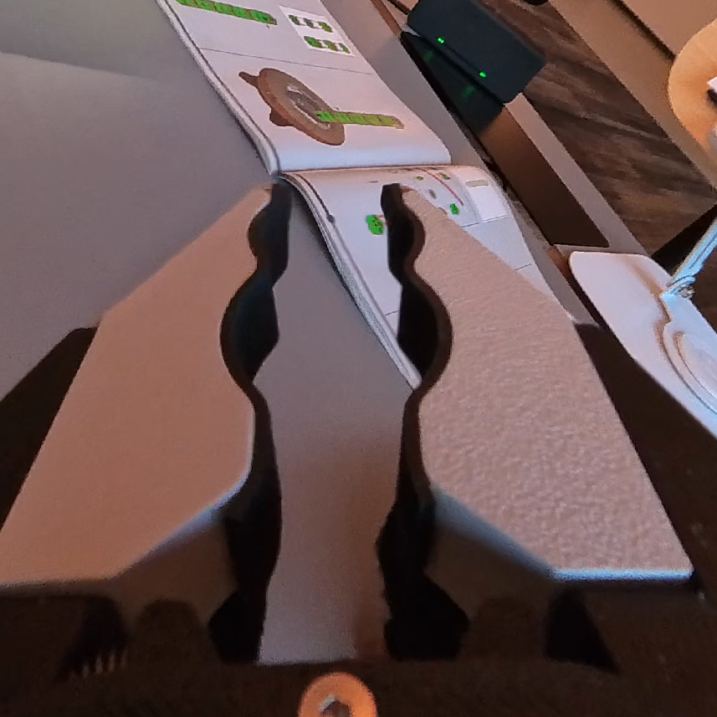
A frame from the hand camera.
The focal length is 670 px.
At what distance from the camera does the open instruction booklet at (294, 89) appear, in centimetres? 39.8 cm.
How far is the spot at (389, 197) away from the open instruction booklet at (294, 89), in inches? 12.1 in.
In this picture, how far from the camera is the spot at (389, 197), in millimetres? 128 mm.
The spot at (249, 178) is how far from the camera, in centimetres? 32.9 cm.
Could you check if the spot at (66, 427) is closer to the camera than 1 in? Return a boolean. False
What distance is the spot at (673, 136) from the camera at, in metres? 4.504 m.
